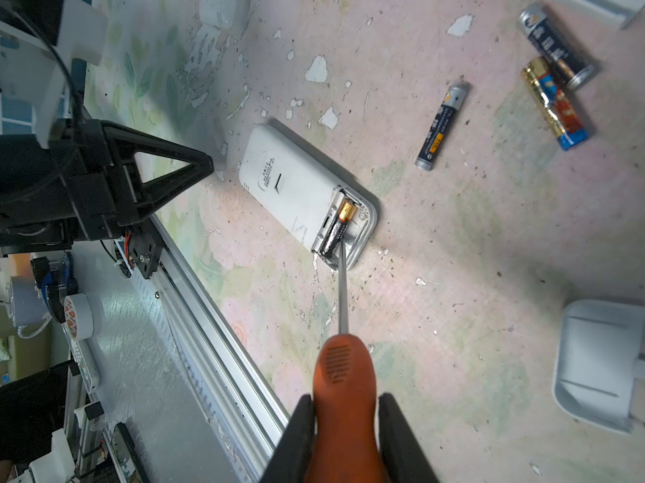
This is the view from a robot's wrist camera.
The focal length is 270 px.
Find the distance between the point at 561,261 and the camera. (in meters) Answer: around 0.127 meters
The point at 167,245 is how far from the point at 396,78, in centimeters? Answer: around 34.1 centimeters
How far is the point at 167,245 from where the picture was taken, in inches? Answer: around 15.0 inches
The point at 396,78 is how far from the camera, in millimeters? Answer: around 173 millimeters
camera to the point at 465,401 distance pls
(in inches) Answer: around 6.3 inches
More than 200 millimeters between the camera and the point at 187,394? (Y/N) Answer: Y
